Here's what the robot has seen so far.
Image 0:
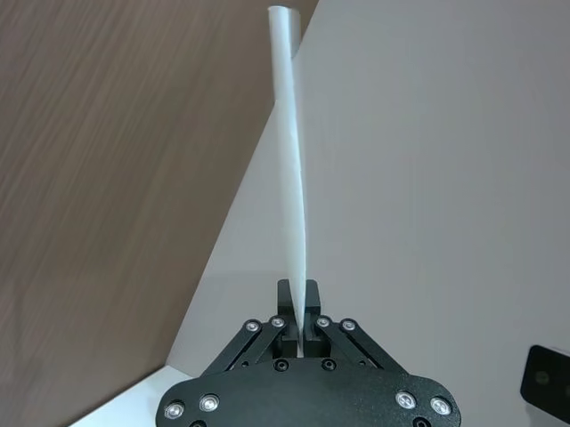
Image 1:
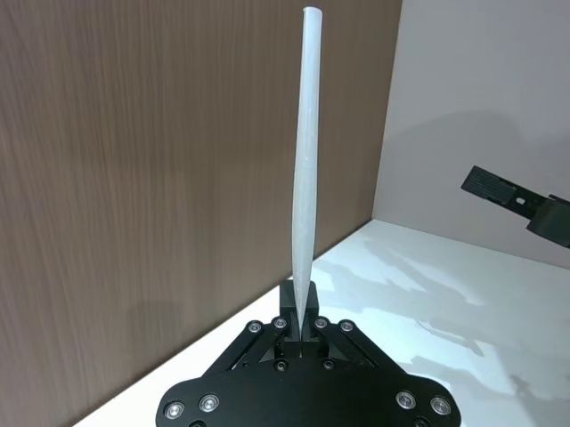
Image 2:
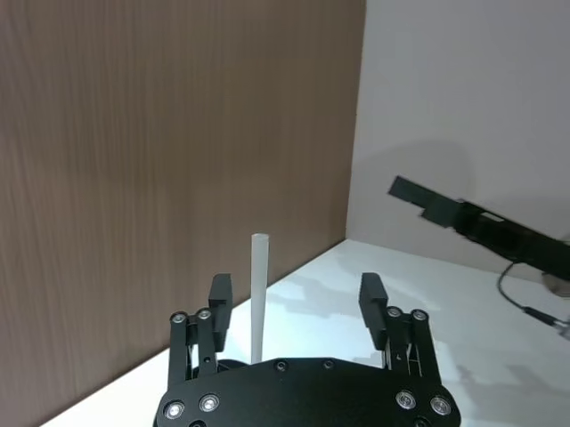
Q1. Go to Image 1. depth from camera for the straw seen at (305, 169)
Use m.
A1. About 0.152 m.

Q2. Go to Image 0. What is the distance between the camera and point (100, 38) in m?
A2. About 0.262 m.

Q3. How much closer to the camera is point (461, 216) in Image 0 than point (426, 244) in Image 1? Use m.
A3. 0.162 m.

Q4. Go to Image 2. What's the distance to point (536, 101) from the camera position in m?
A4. About 0.629 m.

